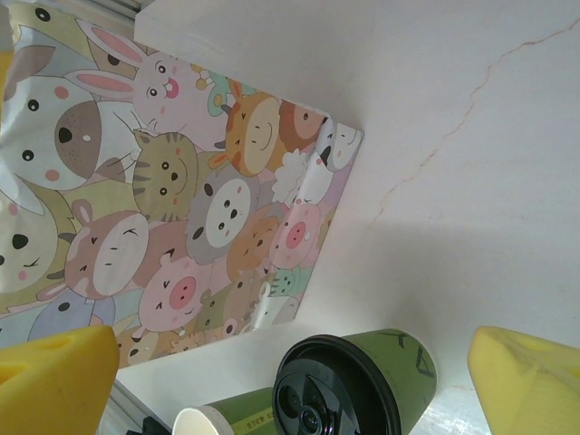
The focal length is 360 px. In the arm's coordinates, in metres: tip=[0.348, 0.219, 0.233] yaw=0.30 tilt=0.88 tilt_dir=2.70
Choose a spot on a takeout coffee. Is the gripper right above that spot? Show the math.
Takeout coffee: pixel (403, 362)
Spot straight below the gripper: (493, 283)
Offset right in the image ≈ -0.042 m
Offset up in the image ≈ -0.051 m
Image right, in the arm's axes = (cos(yaw), sin(yaw)) = (cos(0.30), sin(0.30)) = (0.955, 0.296)
Image up, in the arm's axes = (-sin(yaw), cos(yaw)) = (-0.296, 0.955)
Move = offset right * image right + offset up * image up = -0.042 * (0.955, 0.296) + (-0.051) * (-0.296, 0.955) = (-0.025, -0.061) m
Goal = tip + move = (0.348, 0.219) + (-0.025, -0.061) = (0.323, 0.158) m
Distance to move = sqrt((-0.025)^2 + (-0.061)^2) = 0.066 m
Lined up (within 0.02 m)? 0.066 >= 0.02, so no
